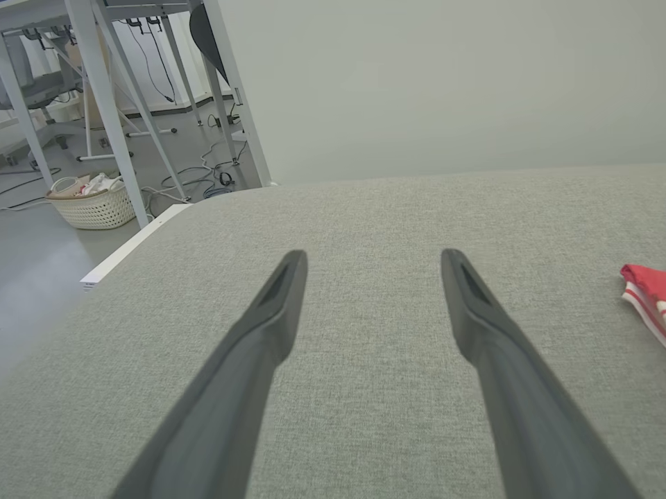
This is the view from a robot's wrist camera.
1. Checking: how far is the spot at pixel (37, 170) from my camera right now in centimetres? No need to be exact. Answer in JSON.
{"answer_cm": 245}
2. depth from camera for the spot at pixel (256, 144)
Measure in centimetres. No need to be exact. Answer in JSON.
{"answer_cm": 78}
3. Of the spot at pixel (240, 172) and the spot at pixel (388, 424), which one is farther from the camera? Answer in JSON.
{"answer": "spot at pixel (240, 172)"}
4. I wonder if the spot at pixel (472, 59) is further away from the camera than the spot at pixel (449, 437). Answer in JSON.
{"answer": true}
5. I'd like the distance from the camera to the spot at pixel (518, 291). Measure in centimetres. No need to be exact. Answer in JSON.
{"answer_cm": 25}
